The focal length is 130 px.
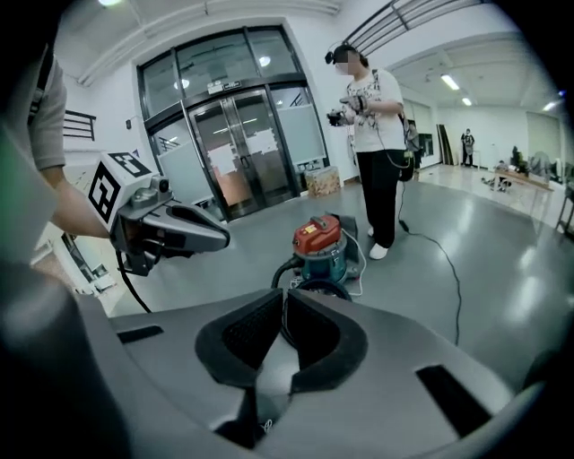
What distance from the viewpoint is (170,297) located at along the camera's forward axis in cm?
115.9

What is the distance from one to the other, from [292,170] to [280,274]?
254.9cm

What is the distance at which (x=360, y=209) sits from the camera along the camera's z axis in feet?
5.81

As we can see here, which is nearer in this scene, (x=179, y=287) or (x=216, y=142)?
(x=179, y=287)

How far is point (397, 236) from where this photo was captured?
1.06 meters

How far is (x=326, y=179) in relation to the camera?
2.63 meters

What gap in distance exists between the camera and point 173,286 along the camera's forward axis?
4.365ft

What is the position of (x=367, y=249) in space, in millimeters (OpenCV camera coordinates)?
(735, 222, 1067)

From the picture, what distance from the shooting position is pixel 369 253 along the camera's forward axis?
0.98 meters

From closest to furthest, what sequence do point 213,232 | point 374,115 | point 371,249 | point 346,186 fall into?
point 213,232 < point 374,115 < point 371,249 < point 346,186

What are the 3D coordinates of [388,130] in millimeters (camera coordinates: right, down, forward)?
(682, -608, 640)

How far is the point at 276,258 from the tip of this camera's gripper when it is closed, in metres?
1.28

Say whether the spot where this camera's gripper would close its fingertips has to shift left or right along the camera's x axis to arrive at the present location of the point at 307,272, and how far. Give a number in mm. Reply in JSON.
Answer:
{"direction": "right", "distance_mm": 158}

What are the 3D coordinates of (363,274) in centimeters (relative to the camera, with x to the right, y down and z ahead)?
(57.6, 36.2, 85.7)

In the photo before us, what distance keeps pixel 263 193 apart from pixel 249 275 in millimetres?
2070

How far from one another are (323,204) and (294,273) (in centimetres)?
154.5

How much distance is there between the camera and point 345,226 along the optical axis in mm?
824

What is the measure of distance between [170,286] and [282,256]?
1487mm

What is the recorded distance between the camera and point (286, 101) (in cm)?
237.1

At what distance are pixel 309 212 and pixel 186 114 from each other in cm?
308.2

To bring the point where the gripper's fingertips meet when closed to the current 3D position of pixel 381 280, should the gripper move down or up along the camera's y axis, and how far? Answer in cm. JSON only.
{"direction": "down", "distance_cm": 32.7}

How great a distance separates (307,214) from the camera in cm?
211.7

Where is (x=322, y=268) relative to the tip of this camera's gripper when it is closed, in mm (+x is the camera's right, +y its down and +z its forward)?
(236, 205, 648)

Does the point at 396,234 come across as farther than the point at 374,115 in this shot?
Yes

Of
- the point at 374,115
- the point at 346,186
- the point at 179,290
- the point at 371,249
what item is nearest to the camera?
the point at 374,115

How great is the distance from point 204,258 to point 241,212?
143.2 cm

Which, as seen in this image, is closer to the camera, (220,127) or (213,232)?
(213,232)
